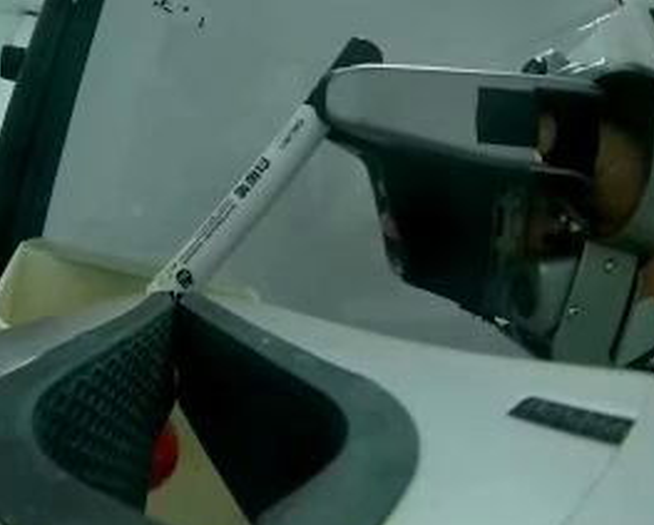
Checking: how far is the marker near (x=242, y=200) from my camera right now? I need it in centimetres.
14.7 centimetres

Can you measure the marker near (x=242, y=200) to point (x=65, y=175)? I need it in centimetres.
13.5 centimetres

How far does point (x=65, y=175) lie from the point of view of this shot? I need it in centimetres.
19.1 centimetres

